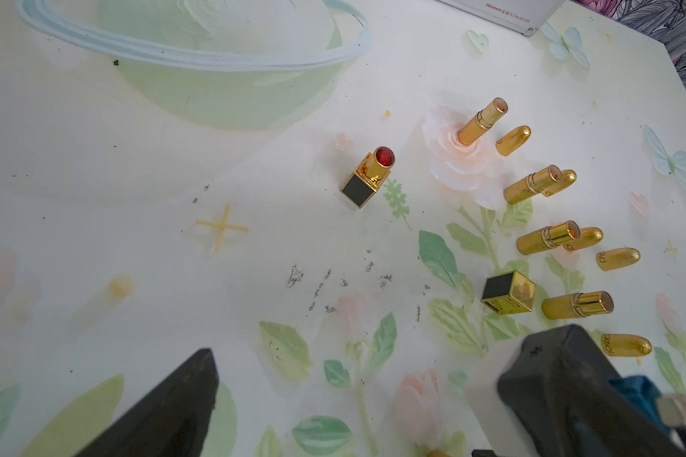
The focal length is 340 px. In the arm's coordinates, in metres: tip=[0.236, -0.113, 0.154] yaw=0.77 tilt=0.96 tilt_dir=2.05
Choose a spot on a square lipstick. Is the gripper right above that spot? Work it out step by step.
Square lipstick: at (369, 175)
Spot straight below the gripper: (297, 353)
Gap right in the picture ≈ 0.035 m
Gap up in the picture ≈ 0.114 m
Picture right, in the arm's axes = (cos(yaw), sin(yaw)) = (cos(0.77), sin(0.77)) = (0.718, 0.696)
Picture up, in the arm's axes = (-sin(yaw), cos(yaw)) = (-0.696, 0.718)
Move = gap right · picture right + gap up · picture up = 0.035 · (0.718, 0.696) + 0.114 · (-0.696, 0.718) = (-0.054, 0.106) m
Target = tip + move = (0.236, -0.113) + (-0.054, 0.106) = (0.182, -0.007) m
Distance to move = √((-0.054)² + 0.106²) = 0.119 m
Lined up (within 0.02 m)? 0.119 ≥ 0.02, so no
